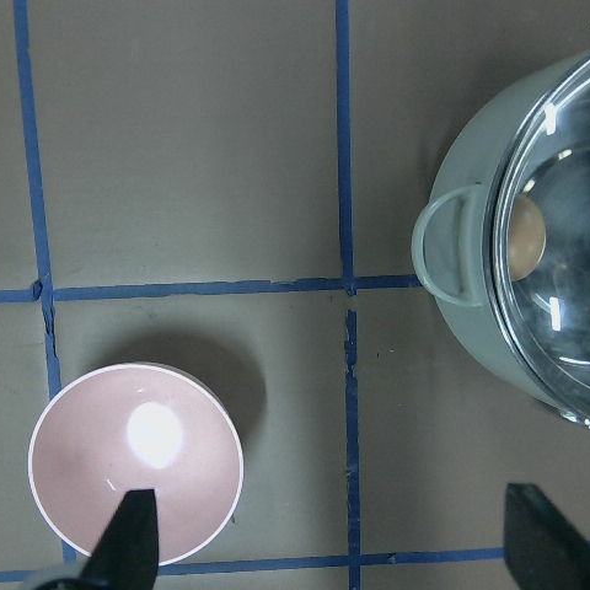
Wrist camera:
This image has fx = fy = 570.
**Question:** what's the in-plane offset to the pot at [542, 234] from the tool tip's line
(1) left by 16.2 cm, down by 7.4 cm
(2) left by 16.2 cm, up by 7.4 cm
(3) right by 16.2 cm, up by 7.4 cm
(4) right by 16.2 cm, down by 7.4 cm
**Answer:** (3) right by 16.2 cm, up by 7.4 cm

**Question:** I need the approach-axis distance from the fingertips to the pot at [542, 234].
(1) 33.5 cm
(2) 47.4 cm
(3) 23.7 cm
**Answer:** (3) 23.7 cm

